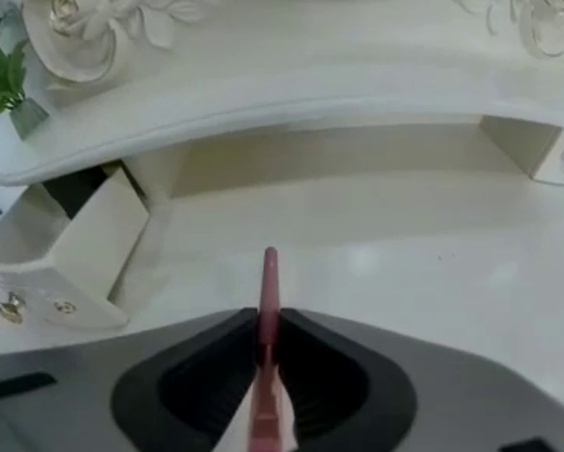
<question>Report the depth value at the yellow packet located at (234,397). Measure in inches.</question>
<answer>I can't find the yellow packet in this picture.</answer>
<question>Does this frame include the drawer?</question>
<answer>yes</answer>
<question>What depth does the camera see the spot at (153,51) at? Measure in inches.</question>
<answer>6.6 inches</answer>
